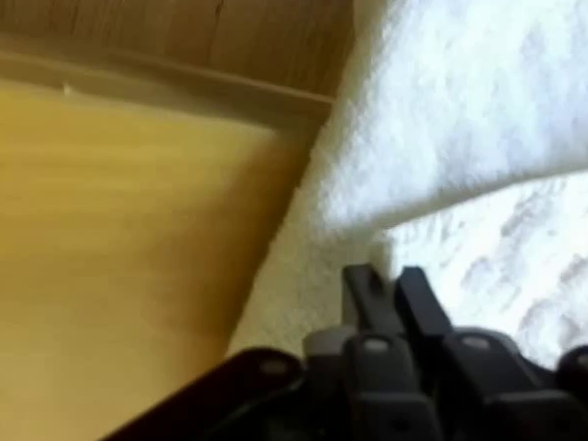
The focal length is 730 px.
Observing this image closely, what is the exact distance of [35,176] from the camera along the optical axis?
0.524 ft

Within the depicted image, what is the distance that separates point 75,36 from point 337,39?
0.360m

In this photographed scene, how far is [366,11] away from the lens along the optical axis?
0.183 m

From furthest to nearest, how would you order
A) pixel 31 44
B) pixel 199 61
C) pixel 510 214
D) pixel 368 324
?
pixel 199 61 → pixel 510 214 → pixel 31 44 → pixel 368 324

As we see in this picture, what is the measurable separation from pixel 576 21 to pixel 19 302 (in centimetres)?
16.0

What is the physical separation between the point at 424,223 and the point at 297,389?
7.3cm

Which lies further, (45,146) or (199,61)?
(199,61)

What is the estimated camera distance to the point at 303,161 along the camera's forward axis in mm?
182

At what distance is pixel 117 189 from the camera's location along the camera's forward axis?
0.169m

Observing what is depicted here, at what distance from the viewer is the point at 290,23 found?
994 mm

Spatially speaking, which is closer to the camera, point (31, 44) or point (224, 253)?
point (31, 44)

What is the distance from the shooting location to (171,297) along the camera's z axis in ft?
0.622

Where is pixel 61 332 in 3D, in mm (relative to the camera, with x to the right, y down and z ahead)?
(-60, 29, 184)

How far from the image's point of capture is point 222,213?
181mm

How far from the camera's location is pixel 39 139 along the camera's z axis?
0.511 ft

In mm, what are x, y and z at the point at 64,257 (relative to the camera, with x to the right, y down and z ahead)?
(-55, 9, 173)

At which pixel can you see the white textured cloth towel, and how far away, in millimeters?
(472, 112), 188 millimeters

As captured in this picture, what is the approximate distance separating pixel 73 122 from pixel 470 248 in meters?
0.100
